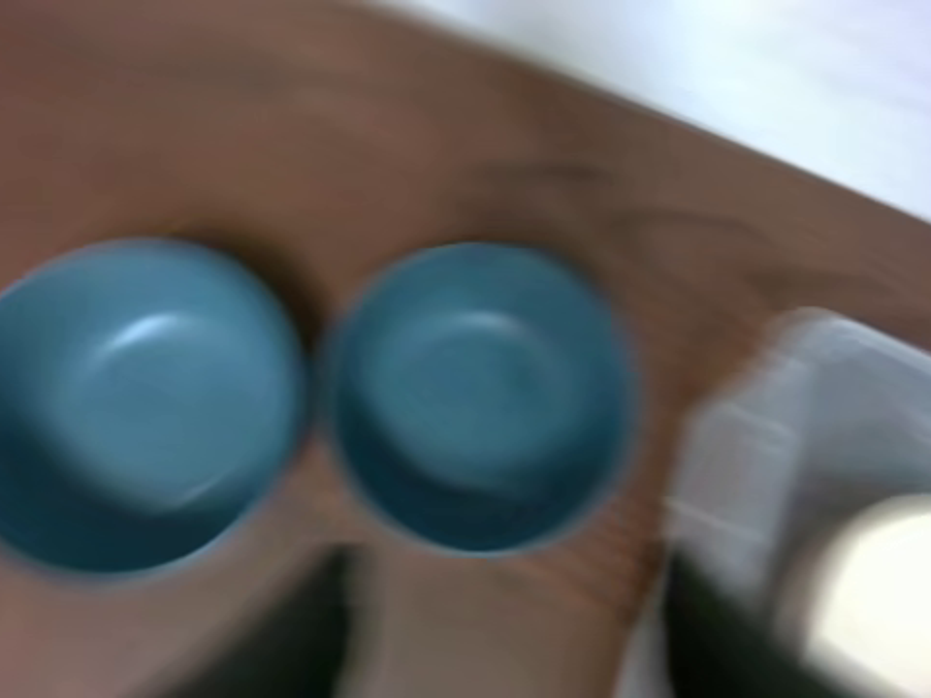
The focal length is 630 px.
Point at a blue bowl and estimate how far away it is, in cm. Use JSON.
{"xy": [480, 386], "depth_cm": 40.2}
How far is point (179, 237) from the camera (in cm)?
40.2
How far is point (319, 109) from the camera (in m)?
0.440
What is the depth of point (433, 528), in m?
0.342
